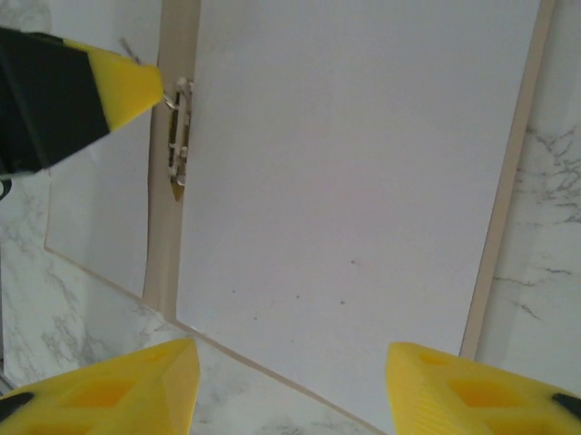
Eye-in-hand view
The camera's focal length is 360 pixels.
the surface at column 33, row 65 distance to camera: 0.149 metres
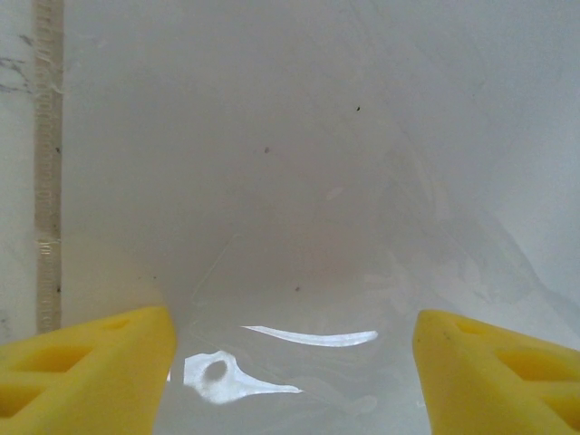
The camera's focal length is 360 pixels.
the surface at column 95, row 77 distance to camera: 0.074 metres
